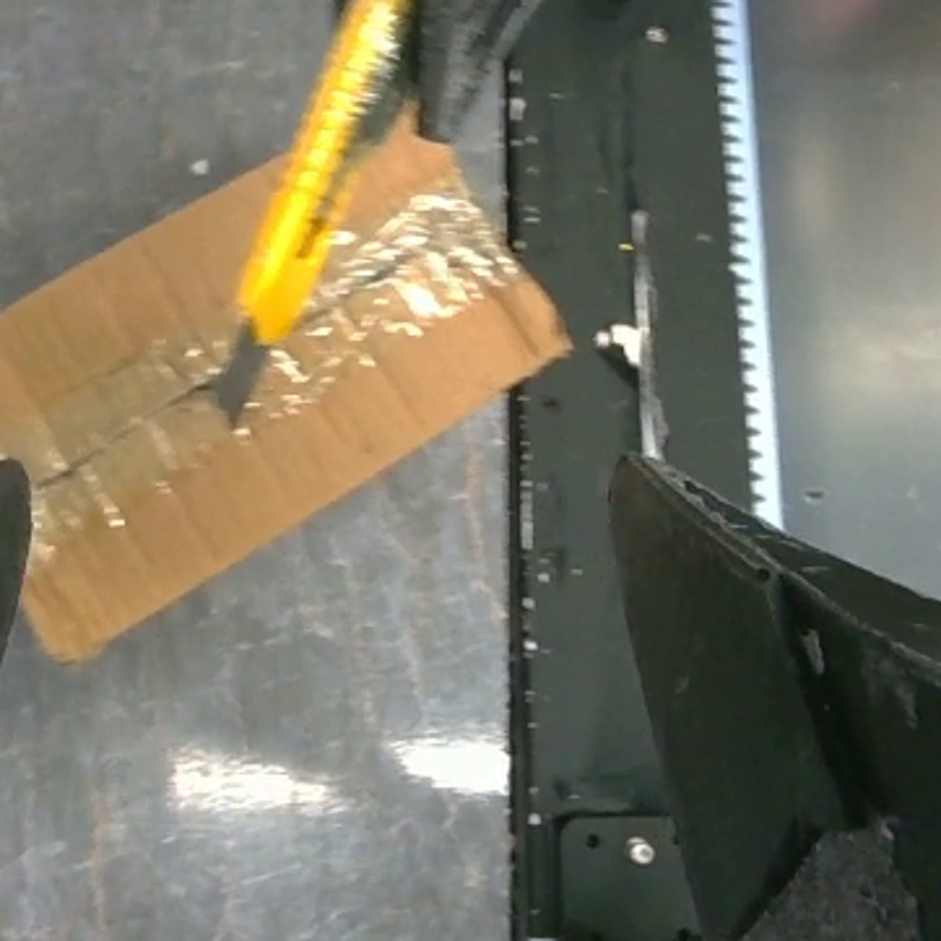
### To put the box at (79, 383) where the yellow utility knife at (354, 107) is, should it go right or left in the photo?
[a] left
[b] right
[b]

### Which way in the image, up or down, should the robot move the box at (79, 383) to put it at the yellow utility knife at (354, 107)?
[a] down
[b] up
[b]

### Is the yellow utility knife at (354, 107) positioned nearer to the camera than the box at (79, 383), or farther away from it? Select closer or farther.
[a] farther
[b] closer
[b]

